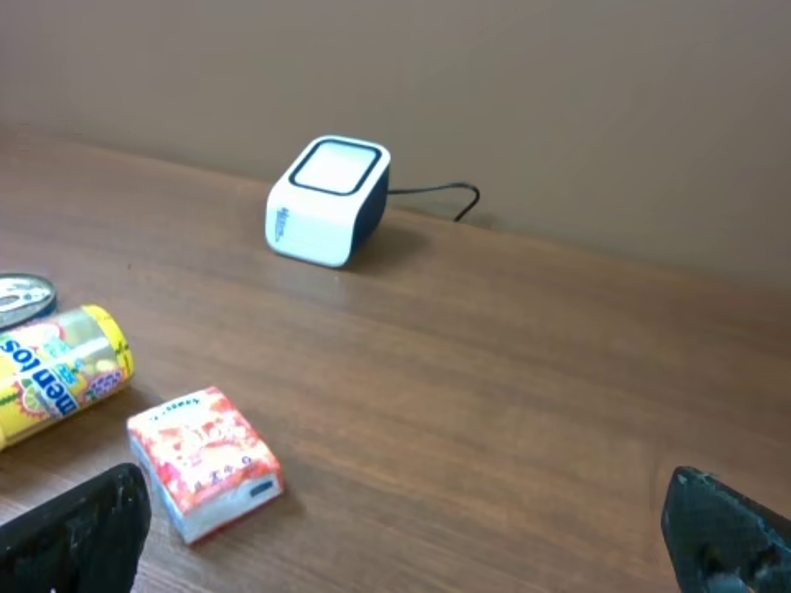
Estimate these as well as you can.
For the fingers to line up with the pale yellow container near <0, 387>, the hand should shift 20.8 cm to the left.
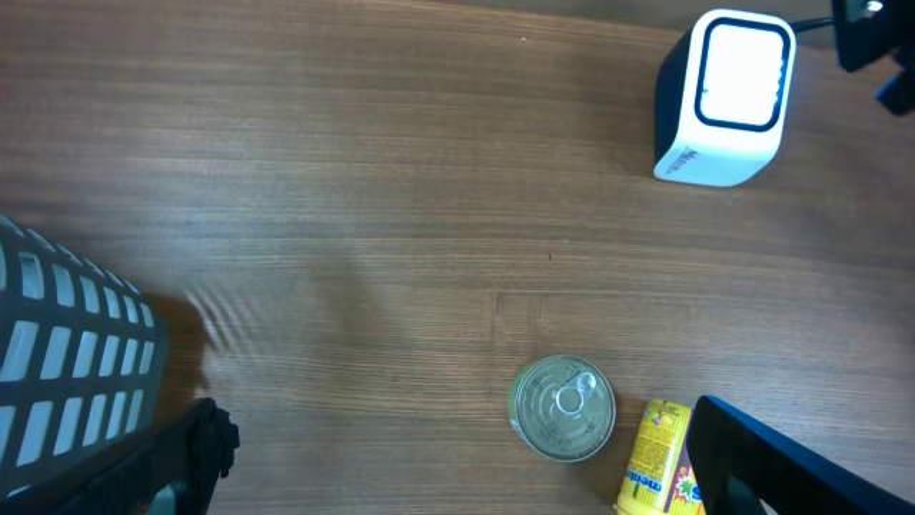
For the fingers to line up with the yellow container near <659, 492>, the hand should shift 13.8 cm to the right.
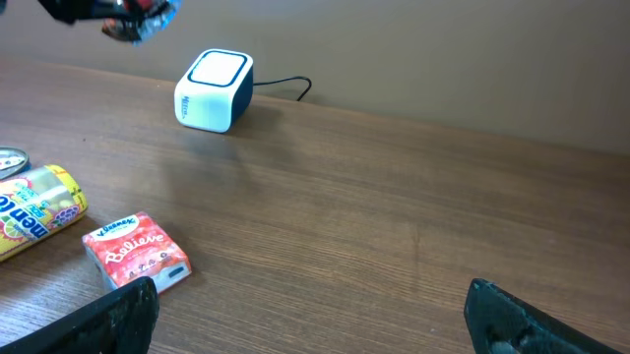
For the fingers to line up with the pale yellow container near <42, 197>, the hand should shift 22.7 cm to the left.
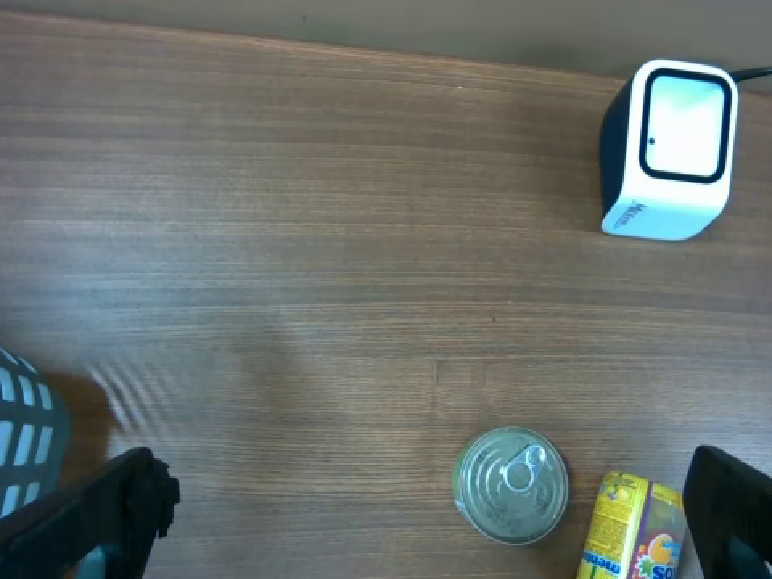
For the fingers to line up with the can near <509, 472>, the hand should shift 5.7 cm to the right.
